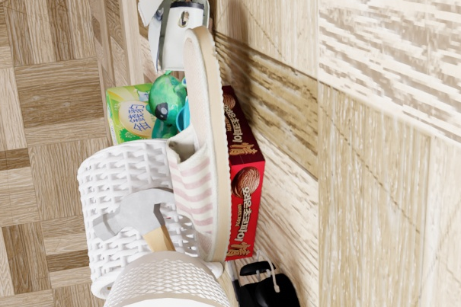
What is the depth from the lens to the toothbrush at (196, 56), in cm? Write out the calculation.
Edge pixels: (198, 26), (198, 94)
Physical size across the view ≈ 8.9 cm
Apparent size = 94 − 26 = 68 px
Focal length ≈ 700 px
Depth = focal length × physical size ÷ apparent size = 700 × 8.9 ÷ 68 = 91.6 cm
